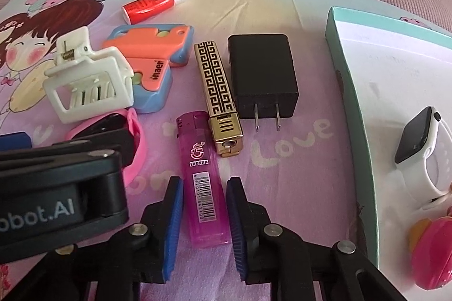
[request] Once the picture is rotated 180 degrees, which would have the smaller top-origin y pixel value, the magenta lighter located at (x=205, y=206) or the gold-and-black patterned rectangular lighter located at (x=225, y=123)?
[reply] the magenta lighter
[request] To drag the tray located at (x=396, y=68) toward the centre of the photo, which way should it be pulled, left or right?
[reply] left
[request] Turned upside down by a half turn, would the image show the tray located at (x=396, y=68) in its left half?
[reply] yes
